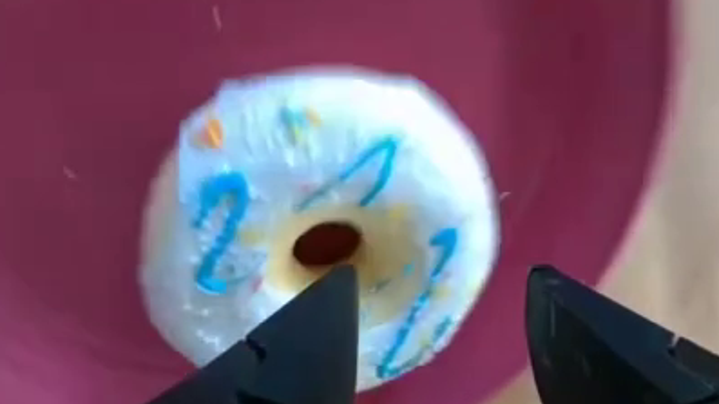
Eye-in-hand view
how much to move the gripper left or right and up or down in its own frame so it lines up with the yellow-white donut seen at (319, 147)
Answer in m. You'd move 0.024 m to the left and 0.023 m up.
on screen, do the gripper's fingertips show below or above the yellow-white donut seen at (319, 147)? The gripper's fingertips appear below the yellow-white donut seen at (319, 147) in the image.
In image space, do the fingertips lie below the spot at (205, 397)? No.
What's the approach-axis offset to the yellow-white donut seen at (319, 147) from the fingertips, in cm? 1.2 cm forward.
